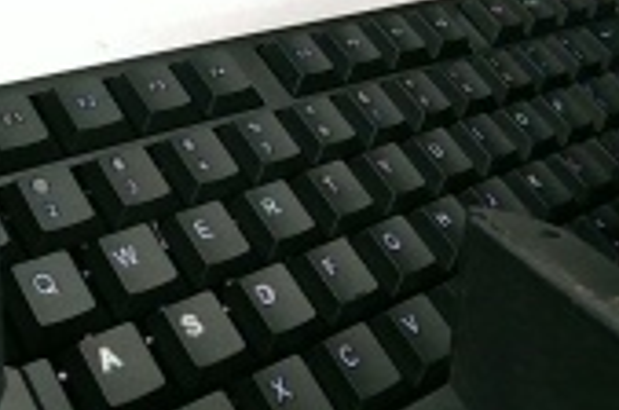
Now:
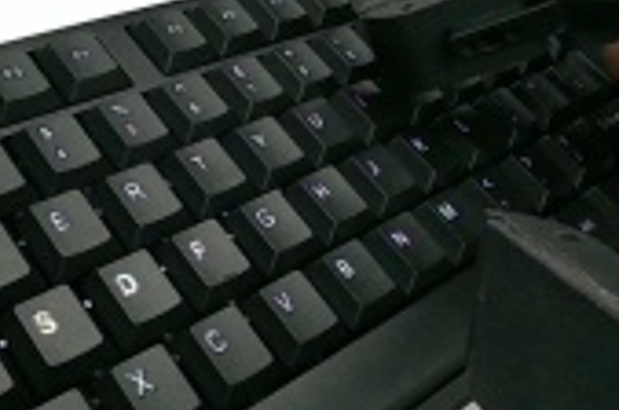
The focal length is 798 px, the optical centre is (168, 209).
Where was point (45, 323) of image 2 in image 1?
[192, 326]
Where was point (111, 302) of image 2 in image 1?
[251, 310]
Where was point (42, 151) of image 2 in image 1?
[185, 162]
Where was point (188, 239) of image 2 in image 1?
[320, 256]
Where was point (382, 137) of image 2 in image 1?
[499, 170]
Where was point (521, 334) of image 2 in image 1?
on the gripper
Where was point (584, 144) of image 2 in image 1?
out of view
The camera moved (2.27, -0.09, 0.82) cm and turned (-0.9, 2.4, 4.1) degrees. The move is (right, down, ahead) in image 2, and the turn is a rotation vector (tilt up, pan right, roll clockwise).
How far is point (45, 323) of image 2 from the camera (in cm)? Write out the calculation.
Match in image 1: (192, 326)
Lens distortion: small
Corrected for the turn = (192, 326) rotated by (0.9, -2.4, -4.1) degrees = (166, 312)
Parallax in x = 166 − 45 = 121 px
Pixels from centre = 166 − 168 = -2 px
Depth = (focal length × move right − pixels from centre × move ahead) / parallax = (798 × 2.27 − (-2) × 0.82) / 121 = (1811.46 − (-1.64)) / 121 = 1813.1 / 121 = 15.0 cm
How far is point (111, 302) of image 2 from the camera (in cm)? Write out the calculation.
Match in image 1: (251, 310)
Lens distortion: small
Corrected for the turn = (251, 310) rotated by (0.9, -2.4, -4.1) degrees = (224, 292)
Parallax in x = 224 − 111 = 113 px
Pixels from centre = 224 − 168 = 56 px
Depth = (focal length × move right − pixels from centre × move ahead) / parallax = (798 × 2.27 − 56 × 0.82) / 113 = (1811.46 − 45.92) / 113 = 1765.54 / 113 = 15.6 cm
